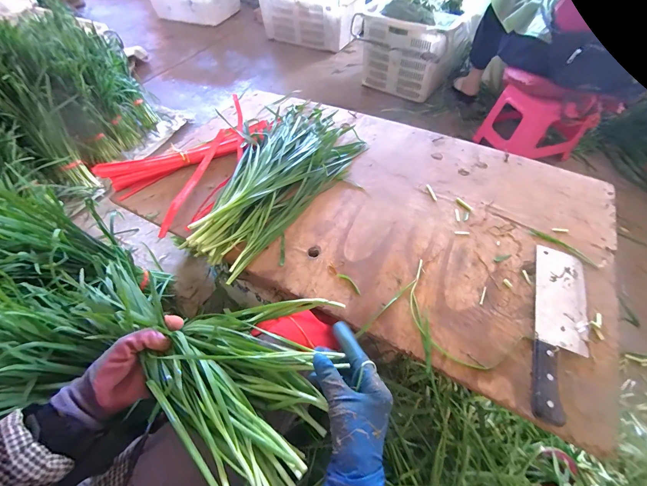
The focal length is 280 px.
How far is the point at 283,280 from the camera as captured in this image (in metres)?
0.454

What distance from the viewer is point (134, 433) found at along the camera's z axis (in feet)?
1.185

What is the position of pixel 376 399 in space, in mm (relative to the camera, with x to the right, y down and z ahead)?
(55, 162, 289)

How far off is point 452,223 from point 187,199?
0.521 m

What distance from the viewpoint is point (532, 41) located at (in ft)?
3.375

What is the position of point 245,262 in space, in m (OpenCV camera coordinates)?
(-0.131, 0.033, 0.465)

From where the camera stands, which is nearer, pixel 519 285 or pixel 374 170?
pixel 519 285

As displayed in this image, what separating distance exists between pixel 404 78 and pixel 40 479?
5.751 ft

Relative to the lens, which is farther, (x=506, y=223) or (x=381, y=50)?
(x=381, y=50)

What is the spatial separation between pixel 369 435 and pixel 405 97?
162.6 cm

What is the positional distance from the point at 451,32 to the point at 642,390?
143.1 centimetres

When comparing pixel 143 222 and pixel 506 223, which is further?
pixel 143 222

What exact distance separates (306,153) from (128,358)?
457mm

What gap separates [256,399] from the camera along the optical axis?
1.099 feet

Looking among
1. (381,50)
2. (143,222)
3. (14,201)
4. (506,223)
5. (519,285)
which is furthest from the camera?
(381,50)

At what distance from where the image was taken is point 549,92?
3.324 ft

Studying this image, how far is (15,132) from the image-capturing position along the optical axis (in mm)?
961

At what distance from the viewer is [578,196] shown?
54.8cm

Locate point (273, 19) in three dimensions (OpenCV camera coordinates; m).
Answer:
(-0.359, -1.599, 2.001)

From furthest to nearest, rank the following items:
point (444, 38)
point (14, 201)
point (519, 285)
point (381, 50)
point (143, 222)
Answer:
point (381, 50) > point (444, 38) > point (143, 222) > point (14, 201) > point (519, 285)

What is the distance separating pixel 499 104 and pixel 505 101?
2.4 centimetres

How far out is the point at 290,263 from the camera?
472 millimetres

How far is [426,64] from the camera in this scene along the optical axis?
133.7cm
